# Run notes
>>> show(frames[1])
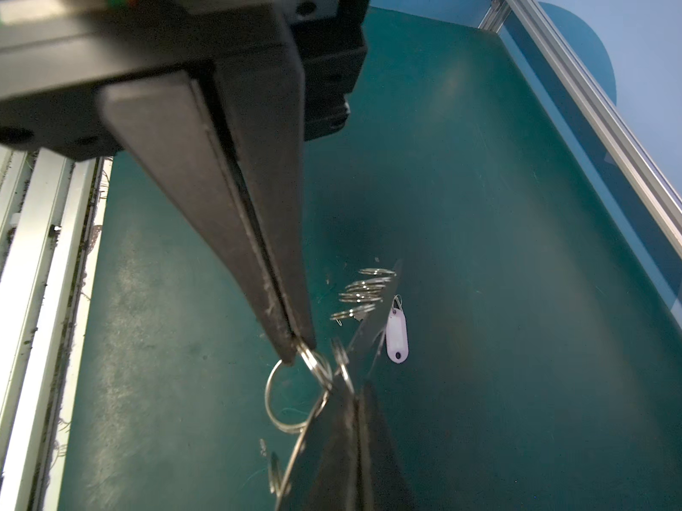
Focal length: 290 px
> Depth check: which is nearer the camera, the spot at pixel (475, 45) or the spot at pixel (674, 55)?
The spot at pixel (674, 55)
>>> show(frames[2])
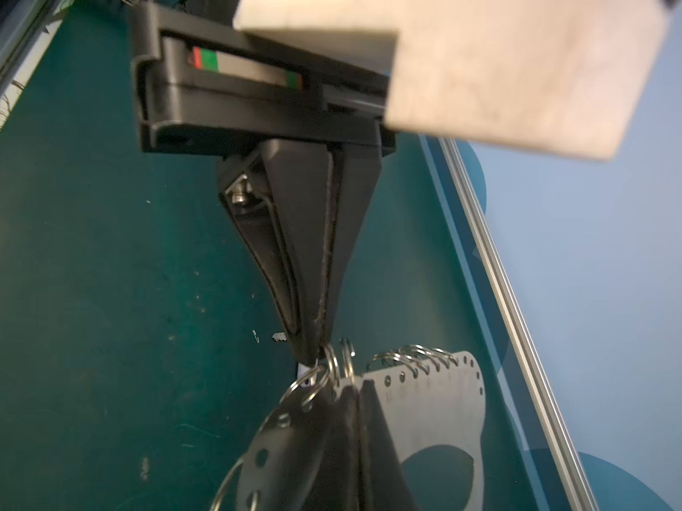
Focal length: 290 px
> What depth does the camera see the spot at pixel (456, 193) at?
70 centimeters
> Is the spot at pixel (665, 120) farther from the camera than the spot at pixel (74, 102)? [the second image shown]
Yep
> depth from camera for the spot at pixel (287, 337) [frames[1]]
9 centimeters
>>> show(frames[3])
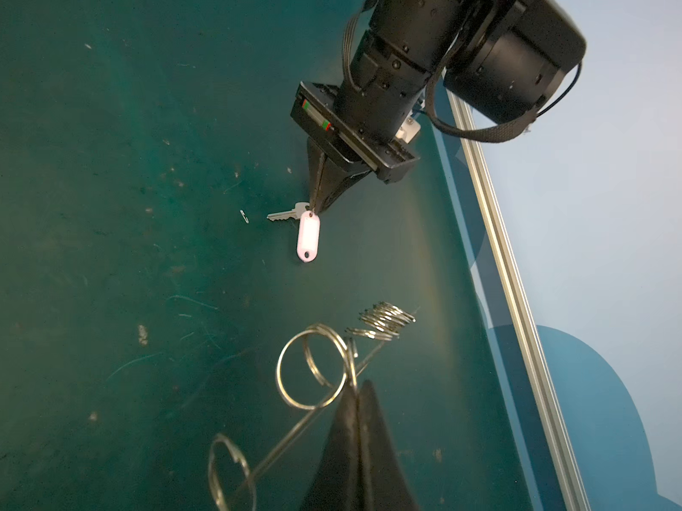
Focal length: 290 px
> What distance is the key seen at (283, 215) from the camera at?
28 centimeters
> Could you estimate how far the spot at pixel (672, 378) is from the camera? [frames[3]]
42 centimeters
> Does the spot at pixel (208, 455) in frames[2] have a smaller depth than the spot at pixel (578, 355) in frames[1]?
Yep
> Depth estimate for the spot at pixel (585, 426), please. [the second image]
48 centimeters
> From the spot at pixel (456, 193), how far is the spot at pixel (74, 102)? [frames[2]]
69 centimeters
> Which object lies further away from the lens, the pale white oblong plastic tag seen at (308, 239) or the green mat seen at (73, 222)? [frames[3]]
The pale white oblong plastic tag
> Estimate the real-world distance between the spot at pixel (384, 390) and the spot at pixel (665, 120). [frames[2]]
68 centimeters
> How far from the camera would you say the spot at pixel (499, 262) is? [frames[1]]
37 centimeters
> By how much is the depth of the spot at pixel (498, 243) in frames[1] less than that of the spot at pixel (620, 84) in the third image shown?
7 centimeters
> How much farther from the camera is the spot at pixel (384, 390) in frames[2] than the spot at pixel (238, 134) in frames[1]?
5 centimeters
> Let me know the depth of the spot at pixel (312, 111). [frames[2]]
9 centimeters
